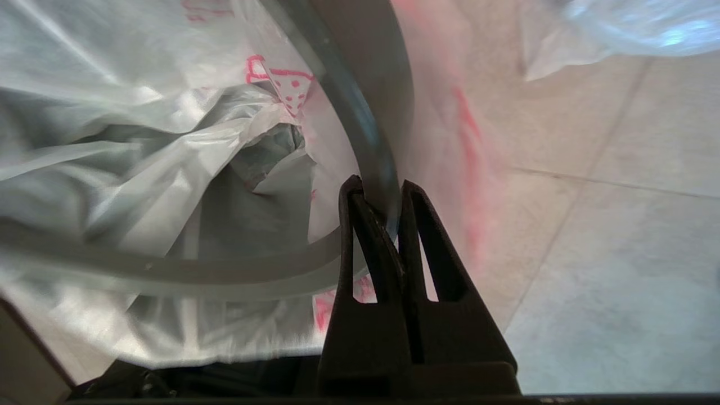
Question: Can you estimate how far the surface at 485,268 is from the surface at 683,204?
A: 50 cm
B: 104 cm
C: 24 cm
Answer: C

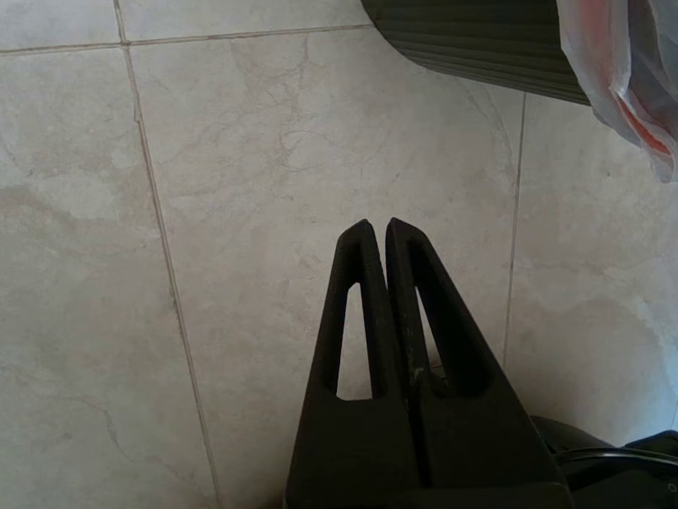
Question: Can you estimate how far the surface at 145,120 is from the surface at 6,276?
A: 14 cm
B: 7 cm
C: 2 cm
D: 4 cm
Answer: A

